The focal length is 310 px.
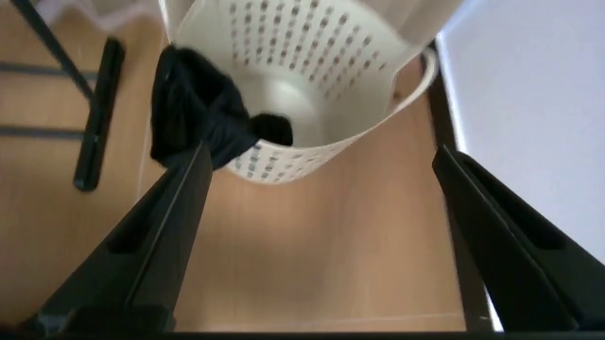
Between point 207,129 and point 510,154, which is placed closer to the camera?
point 207,129

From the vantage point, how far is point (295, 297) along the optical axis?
693 mm

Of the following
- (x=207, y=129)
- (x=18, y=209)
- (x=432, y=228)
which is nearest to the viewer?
(x=207, y=129)

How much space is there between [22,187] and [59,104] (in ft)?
0.681

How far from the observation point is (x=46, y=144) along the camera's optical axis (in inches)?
26.47

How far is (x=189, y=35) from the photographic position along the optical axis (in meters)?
0.595

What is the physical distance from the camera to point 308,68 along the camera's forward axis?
2.524 feet

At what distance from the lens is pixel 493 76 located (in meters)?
0.700

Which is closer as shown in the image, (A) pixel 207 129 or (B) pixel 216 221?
(A) pixel 207 129

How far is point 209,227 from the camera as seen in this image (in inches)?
27.49

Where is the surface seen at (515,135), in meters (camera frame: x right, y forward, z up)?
(0.457, 0.655, 0.079)

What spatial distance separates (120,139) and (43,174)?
168mm

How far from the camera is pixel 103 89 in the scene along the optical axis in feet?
2.376

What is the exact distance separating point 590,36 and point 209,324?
0.887m

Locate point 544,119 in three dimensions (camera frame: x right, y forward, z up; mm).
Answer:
(472, 593, 104)

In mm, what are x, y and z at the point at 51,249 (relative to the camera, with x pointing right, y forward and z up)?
(-515, 613, -158)

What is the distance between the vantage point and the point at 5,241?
0.600 m

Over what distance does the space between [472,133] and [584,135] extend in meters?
0.245

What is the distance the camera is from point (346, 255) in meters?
0.751

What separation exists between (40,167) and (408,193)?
892 mm

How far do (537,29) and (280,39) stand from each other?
1.755 feet

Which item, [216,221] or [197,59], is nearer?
[197,59]

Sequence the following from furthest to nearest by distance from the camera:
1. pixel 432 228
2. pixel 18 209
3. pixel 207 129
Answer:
pixel 432 228 → pixel 18 209 → pixel 207 129
